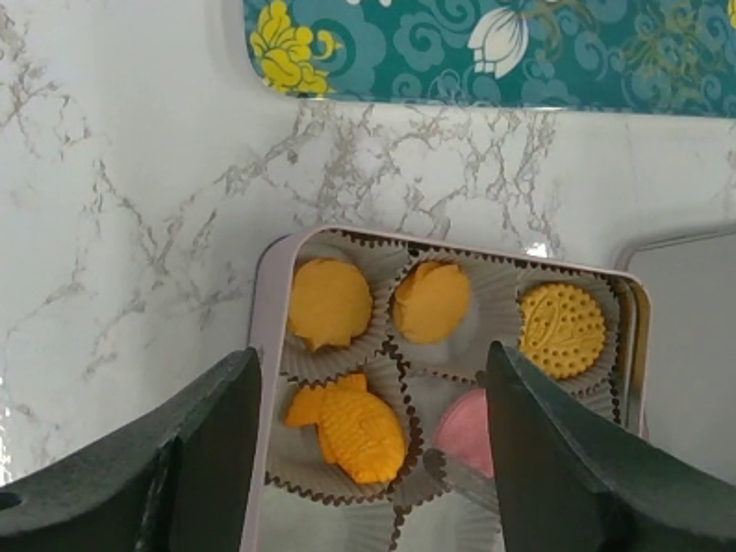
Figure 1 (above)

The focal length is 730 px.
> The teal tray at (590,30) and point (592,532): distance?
383 mm
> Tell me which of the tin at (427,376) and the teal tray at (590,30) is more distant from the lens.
The teal tray
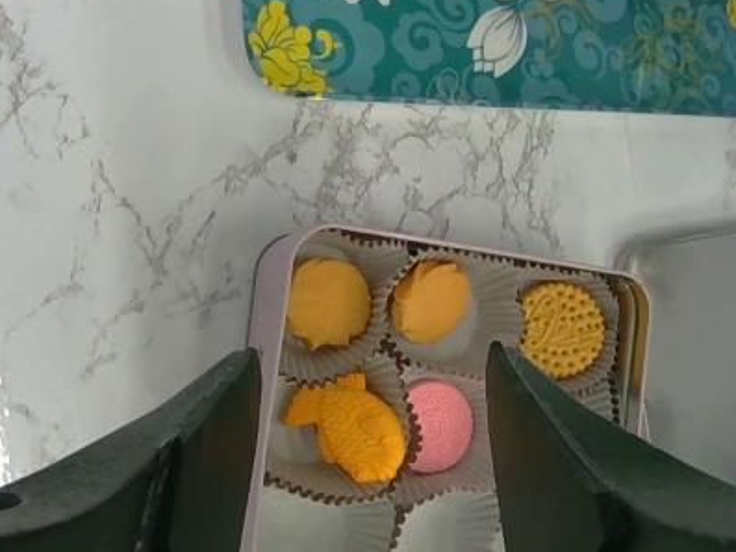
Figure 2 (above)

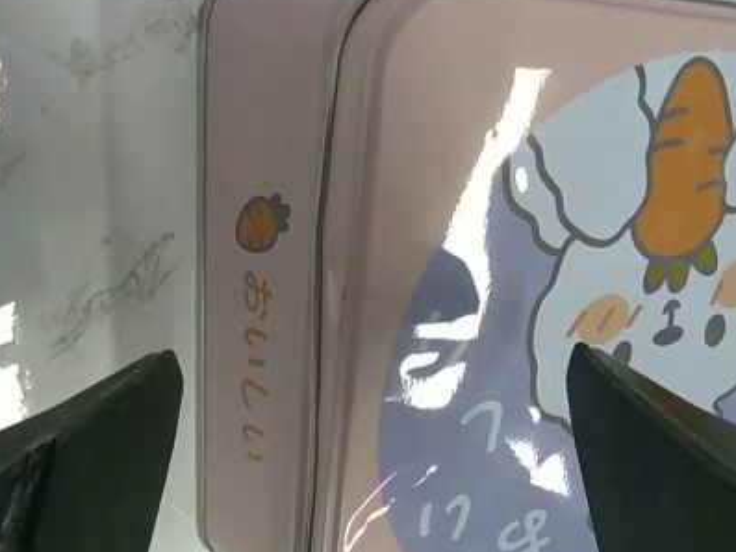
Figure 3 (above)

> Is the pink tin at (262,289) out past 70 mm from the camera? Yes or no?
Yes
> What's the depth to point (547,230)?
151 mm
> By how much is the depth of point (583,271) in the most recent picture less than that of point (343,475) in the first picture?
164 mm
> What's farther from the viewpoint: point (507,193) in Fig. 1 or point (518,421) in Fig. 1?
Point (507,193) in Fig. 1
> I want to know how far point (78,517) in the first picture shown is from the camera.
67 mm
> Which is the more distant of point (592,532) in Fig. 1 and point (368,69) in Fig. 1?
Point (368,69) in Fig. 1
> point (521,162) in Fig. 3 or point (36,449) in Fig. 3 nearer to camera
Point (36,449) in Fig. 3
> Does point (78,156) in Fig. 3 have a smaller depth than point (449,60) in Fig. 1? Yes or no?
Yes
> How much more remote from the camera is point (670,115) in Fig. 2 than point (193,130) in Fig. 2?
99 mm
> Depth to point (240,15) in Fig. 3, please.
162 mm
